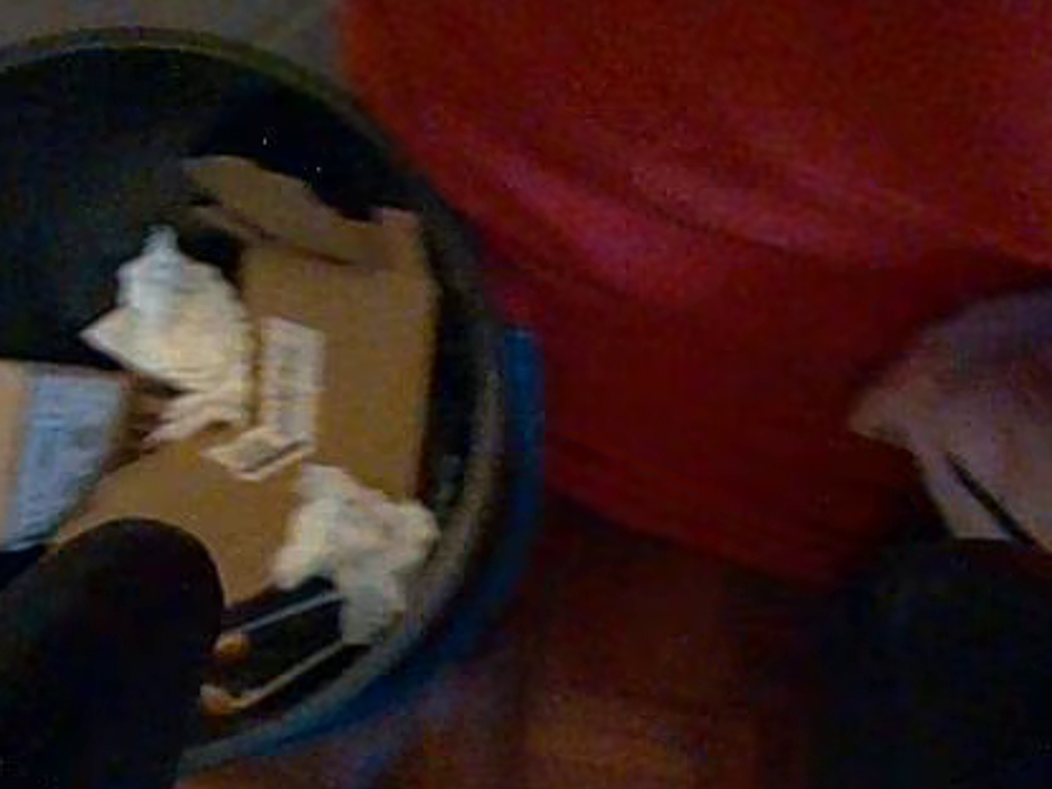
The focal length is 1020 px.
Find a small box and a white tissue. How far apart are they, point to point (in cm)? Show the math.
Small box: at (19, 432), depth ≈ 46.6 cm
White tissue: at (356, 539), depth ≈ 43.4 cm
Offset in the image plane ≈ 16.8 cm
Depth offset = 46.6 - 43.4 = 3.2 cm
Distance = sqrt(offset in the image plane^2 + depth offset^2) = sqrt(16.8^2 + 3.2^2) = 17.1 cm
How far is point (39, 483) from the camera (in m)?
0.48
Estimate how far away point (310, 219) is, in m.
0.46
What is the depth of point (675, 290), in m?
0.35
